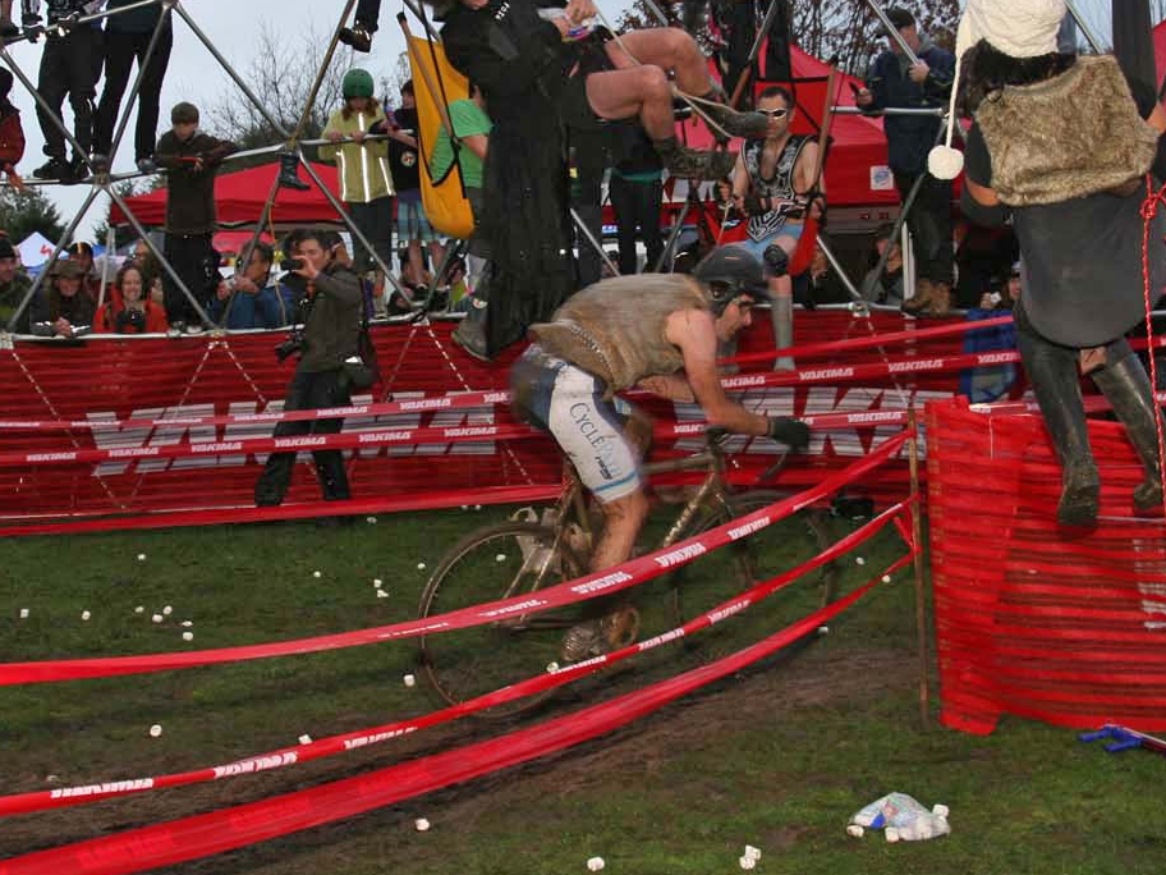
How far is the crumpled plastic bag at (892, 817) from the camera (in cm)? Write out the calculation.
Edges: (846, 824), (950, 824)
True span ≈ 32.4 cm
Span in pixels = 950 - 846 = 104 px
Focal length ≈ 1650 px
Distance from the camera = focal length * true span / span in pixels = 1650 * 32.4 / 104 = 514.0 cm
